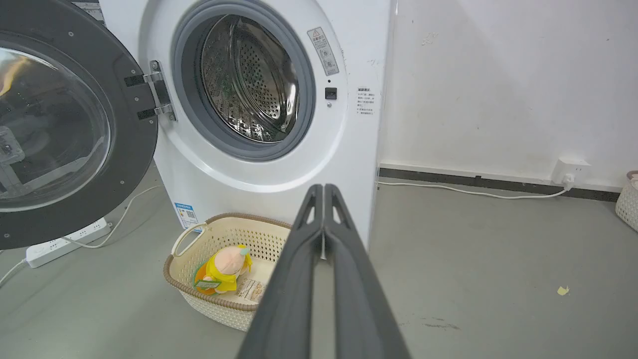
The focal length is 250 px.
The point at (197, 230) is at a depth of 0.794m.
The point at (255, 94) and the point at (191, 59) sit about 0.285m from each other.
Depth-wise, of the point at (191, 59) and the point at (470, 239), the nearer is the point at (191, 59).
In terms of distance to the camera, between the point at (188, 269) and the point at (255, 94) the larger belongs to the point at (255, 94).
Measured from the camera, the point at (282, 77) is 0.833m away.
